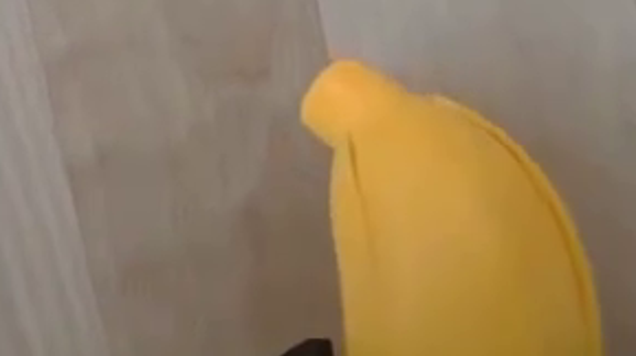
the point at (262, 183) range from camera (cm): 11.9
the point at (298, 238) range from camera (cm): 11.7
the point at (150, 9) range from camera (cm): 12.2
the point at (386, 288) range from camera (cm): 9.2
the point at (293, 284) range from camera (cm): 11.8
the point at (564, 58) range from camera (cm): 10.6
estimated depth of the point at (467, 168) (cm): 9.2
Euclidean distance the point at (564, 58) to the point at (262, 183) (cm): 5.1
